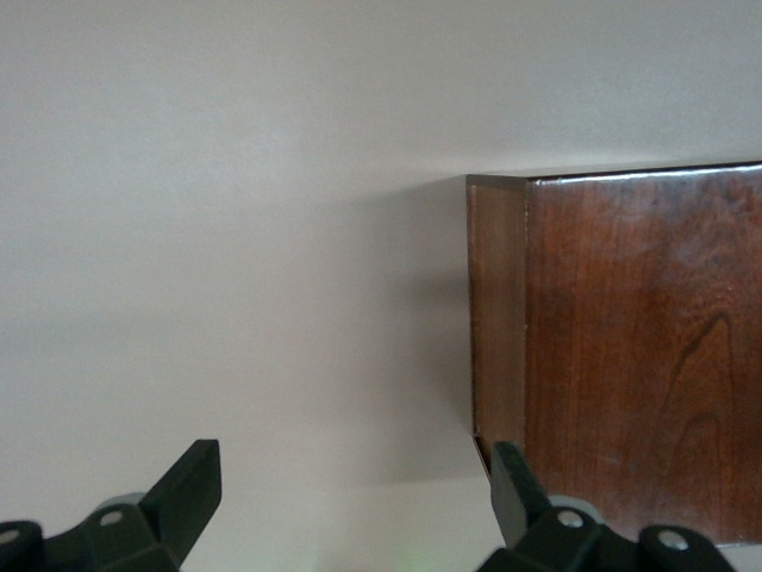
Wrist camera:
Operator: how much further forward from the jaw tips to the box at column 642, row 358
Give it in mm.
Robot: 208 mm.
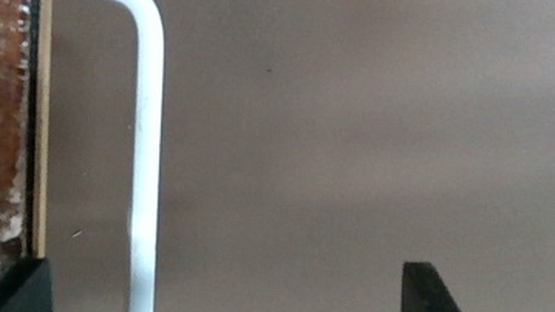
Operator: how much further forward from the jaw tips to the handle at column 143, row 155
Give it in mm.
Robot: 146 mm.
